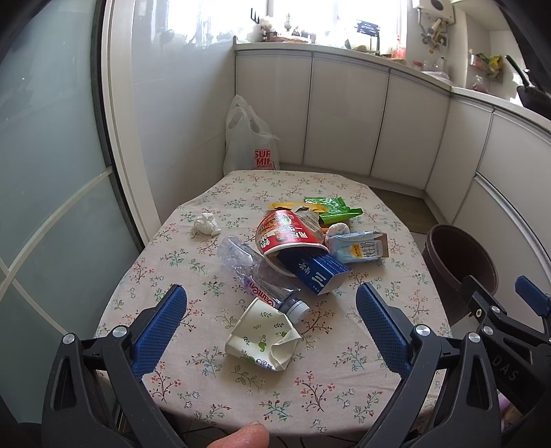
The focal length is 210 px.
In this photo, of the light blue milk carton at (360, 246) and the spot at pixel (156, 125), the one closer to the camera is the light blue milk carton at (360, 246).
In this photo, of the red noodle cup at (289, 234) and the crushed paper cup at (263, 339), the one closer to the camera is the crushed paper cup.
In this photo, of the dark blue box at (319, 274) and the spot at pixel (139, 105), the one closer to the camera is the dark blue box at (319, 274).
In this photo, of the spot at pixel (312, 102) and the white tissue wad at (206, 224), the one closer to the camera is the white tissue wad at (206, 224).
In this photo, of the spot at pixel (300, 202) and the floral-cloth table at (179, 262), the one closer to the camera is the floral-cloth table at (179, 262).
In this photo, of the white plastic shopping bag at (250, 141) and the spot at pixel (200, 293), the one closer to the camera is the spot at pixel (200, 293).
